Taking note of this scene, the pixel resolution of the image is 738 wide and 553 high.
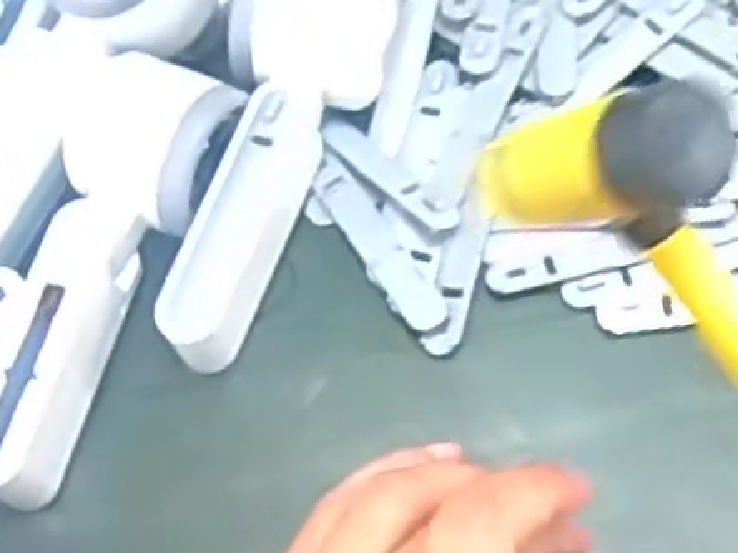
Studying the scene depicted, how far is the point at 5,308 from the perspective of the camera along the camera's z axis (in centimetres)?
41.0

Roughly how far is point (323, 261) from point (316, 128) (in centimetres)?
5.3

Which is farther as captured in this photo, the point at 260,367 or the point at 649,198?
the point at 260,367

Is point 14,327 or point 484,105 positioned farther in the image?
point 484,105

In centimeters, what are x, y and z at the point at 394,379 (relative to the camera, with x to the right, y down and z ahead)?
(0.9, 3.7, 43.1)

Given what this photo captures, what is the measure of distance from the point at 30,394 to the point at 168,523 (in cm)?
7.1

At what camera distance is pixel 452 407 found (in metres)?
0.429

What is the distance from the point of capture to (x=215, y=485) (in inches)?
16.98

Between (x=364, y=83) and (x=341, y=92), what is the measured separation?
0.011 metres

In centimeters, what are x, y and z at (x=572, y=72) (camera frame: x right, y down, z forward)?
(7.7, -7.8, 45.9)

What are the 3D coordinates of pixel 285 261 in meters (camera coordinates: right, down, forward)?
(-0.032, -0.006, 0.452)

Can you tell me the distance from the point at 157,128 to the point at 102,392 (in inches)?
3.89

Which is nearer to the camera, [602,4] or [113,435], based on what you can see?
[113,435]

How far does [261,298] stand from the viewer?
44.7 cm

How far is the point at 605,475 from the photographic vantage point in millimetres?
418

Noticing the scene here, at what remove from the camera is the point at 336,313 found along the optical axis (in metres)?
0.440

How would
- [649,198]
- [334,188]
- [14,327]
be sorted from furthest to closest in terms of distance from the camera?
[334,188] → [14,327] → [649,198]

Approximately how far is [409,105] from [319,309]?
9.0 centimetres

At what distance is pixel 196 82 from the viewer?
443mm

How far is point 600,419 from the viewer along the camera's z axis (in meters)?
0.421

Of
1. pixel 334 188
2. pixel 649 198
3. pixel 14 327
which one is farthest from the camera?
pixel 334 188

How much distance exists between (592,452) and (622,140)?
21.0cm

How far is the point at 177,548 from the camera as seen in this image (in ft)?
1.399
